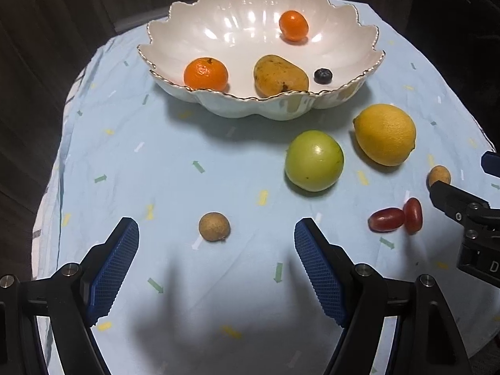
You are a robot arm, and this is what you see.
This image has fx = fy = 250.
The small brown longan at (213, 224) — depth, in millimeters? I'd estimate 176 millimeters.
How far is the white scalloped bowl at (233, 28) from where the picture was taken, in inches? 13.3 inches from the camera.
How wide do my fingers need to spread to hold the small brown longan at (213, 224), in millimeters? Roughly 23 millimeters.
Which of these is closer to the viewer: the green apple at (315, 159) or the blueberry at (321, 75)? Looks like the green apple.
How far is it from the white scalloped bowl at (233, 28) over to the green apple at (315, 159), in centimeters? Estimated: 26.3 centimeters.
